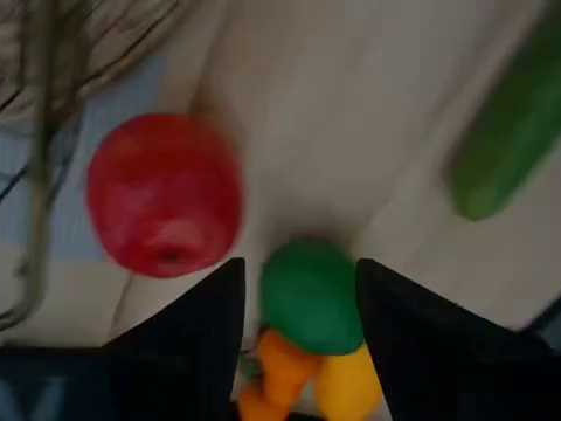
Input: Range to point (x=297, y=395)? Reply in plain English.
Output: Roughly 30.4 centimeters.
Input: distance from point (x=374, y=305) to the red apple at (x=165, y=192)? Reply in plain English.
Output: It's about 10.5 centimeters.
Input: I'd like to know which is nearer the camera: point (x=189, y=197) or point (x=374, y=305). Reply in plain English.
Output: Point (x=374, y=305) is closer to the camera.
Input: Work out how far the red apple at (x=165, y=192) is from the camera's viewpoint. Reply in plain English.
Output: Close to 16.2 centimeters.
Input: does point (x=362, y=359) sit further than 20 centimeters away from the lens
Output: yes
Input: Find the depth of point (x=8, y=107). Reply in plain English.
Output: Close to 19.3 centimeters.
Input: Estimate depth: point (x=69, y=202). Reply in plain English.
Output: The depth is 23.5 centimeters.
